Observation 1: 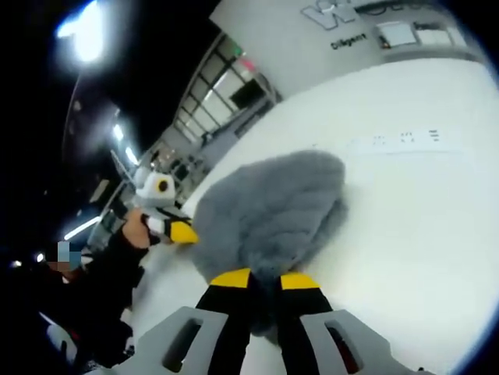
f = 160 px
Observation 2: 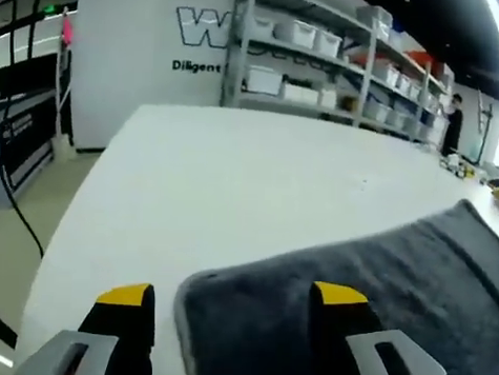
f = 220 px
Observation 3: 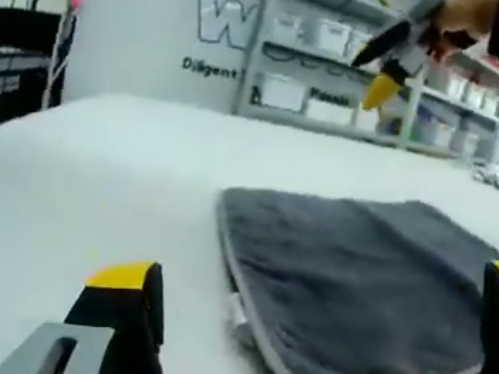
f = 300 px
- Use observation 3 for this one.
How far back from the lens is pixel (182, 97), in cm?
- about 268.1 centimetres
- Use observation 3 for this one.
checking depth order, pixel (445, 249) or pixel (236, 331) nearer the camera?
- pixel (236, 331)
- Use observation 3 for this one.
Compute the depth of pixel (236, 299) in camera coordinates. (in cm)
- about 18.6 centimetres
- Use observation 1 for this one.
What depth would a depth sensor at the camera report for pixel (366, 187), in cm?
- about 14.9 centimetres
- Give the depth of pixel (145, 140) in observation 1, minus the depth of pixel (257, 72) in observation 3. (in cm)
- 182.0 centimetres
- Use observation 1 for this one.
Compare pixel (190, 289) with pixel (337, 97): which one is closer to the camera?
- pixel (190, 289)
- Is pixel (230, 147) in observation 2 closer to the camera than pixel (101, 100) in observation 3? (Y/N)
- Y
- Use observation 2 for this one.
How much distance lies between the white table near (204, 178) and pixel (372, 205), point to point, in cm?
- about 26.3 centimetres
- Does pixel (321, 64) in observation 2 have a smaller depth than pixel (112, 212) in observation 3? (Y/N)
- N
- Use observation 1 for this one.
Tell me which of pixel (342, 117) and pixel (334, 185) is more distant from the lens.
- pixel (342, 117)
